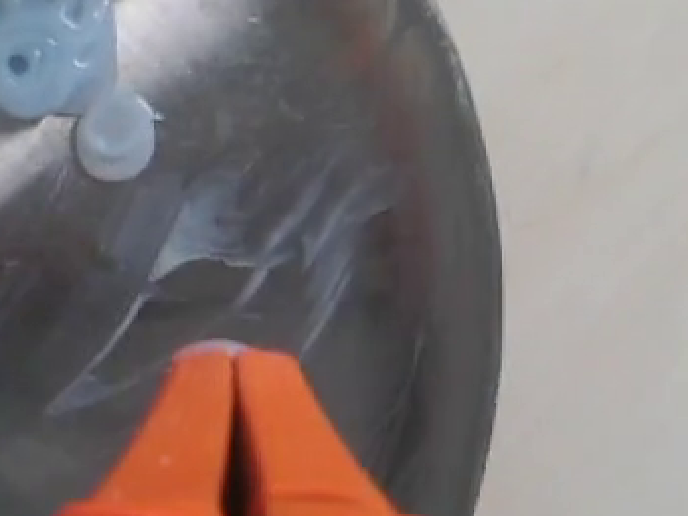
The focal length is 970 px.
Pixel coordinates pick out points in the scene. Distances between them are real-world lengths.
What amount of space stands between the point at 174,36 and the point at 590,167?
0.355 feet

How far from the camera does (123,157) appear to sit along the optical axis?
19.4 cm

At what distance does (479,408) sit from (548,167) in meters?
0.059

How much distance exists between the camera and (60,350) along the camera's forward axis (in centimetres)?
19.3

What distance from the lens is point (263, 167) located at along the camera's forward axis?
0.206 meters

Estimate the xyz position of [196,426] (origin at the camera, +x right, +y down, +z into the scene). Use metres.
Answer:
(-0.014, 0.016, 0.096)

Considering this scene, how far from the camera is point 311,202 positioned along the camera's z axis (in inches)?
8.32

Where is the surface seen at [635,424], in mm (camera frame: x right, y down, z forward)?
(71, 40, 258)

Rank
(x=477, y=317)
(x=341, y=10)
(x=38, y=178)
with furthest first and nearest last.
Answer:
(x=477, y=317)
(x=341, y=10)
(x=38, y=178)

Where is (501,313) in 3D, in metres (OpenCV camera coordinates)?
(0.036, 0.013, 0.237)

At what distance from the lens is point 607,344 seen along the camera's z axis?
0.252 m

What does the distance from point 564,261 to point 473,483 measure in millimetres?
57

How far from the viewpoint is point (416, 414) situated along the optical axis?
0.743 ft

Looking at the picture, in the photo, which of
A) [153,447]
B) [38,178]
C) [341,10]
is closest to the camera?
[153,447]

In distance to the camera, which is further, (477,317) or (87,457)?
(477,317)

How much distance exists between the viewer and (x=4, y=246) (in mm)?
187

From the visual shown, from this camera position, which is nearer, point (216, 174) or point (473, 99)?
point (216, 174)

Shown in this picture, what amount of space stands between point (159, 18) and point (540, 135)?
3.82 inches

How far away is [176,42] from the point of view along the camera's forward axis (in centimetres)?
19.6

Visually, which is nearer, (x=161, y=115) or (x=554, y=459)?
(x=161, y=115)

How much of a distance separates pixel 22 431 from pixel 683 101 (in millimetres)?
176

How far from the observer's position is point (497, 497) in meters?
0.245

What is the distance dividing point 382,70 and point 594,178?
0.064 metres
